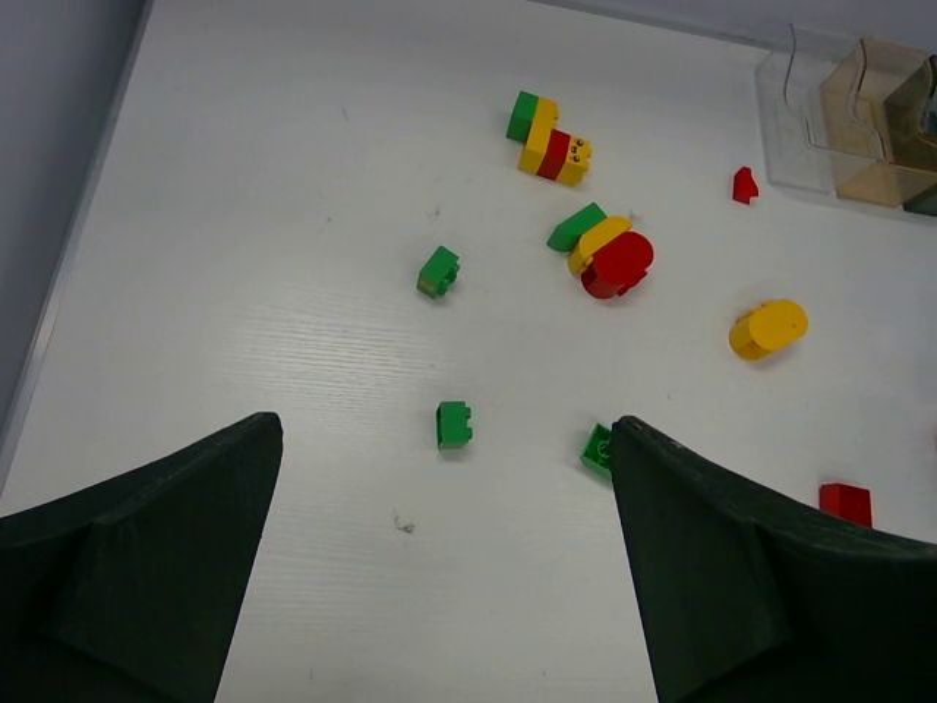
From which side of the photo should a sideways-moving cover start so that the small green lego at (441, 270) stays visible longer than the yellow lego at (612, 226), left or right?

right

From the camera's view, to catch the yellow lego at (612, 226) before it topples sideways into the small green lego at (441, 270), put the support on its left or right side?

left

